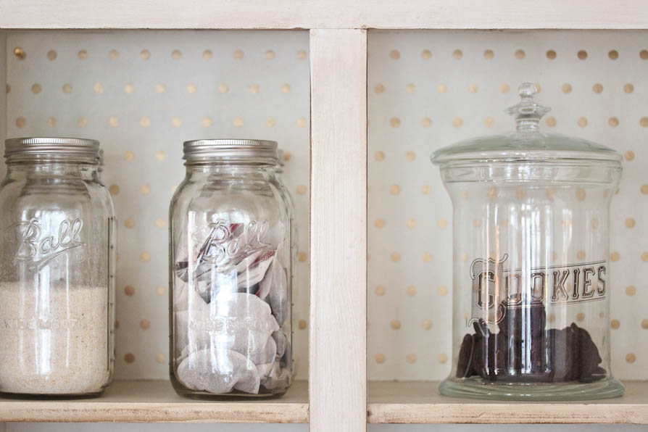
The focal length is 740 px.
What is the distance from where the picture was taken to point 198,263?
76cm

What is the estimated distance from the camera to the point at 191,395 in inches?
29.7

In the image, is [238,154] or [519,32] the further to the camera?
[519,32]

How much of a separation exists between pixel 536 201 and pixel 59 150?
51 cm

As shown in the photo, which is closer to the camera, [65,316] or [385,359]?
[65,316]

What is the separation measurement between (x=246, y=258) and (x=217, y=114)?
0.25m

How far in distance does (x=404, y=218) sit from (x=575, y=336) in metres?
0.26

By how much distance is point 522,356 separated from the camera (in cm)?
76

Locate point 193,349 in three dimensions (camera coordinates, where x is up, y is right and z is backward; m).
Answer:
(-0.14, -0.13, -0.75)

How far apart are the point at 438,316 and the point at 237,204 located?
31 centimetres

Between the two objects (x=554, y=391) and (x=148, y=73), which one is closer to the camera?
(x=554, y=391)

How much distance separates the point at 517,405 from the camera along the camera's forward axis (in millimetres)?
717

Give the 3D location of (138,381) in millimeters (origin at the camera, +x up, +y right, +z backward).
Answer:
(-202, -226, -907)

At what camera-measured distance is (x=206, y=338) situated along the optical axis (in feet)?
2.45

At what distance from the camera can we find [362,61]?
2.36ft

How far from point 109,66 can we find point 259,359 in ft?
1.43

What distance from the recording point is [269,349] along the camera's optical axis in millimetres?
756

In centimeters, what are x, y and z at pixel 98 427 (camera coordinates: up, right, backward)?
(-27, -29, -94)

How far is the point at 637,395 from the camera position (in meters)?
0.80

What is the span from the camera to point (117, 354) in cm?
93

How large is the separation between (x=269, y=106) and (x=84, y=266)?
0.31 m
